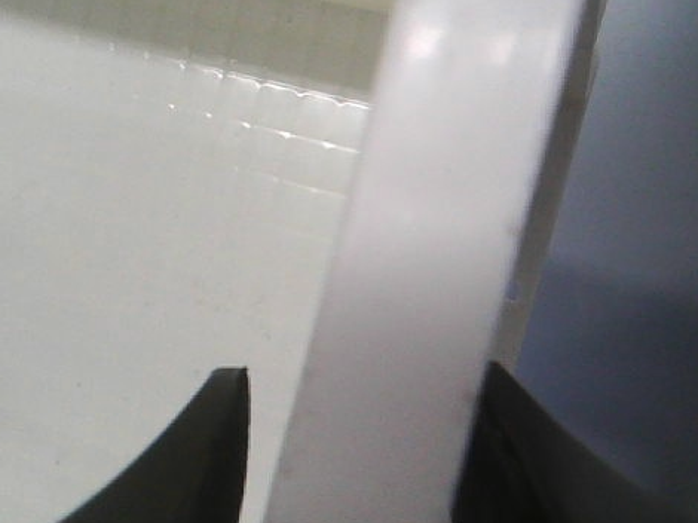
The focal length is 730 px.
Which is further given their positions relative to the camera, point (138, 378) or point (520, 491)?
point (138, 378)

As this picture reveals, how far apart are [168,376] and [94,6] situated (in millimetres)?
162

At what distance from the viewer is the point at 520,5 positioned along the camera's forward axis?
0.267 ft

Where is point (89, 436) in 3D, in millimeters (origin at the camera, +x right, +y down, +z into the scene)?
(-114, 77, 331)

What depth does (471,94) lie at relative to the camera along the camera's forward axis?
82 millimetres

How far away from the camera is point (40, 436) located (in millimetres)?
336

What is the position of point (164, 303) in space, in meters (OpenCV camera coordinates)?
(-0.078, 0.018, 0.315)

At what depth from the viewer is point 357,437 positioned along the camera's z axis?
85 mm

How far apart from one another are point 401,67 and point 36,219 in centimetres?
28.6

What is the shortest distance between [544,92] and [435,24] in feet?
0.048

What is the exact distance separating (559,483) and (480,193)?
35mm

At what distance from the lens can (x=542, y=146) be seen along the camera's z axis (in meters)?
0.081

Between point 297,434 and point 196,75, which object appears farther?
point 196,75

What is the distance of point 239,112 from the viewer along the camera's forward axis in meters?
0.288

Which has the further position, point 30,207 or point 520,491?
point 30,207

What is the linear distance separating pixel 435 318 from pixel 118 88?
252mm

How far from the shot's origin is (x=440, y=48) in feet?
0.272

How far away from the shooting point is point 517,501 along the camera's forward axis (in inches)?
3.81

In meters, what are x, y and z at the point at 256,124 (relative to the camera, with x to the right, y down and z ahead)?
(-0.037, -0.055, 0.289)

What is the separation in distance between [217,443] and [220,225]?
0.719 ft

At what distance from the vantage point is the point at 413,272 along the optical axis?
0.085 m
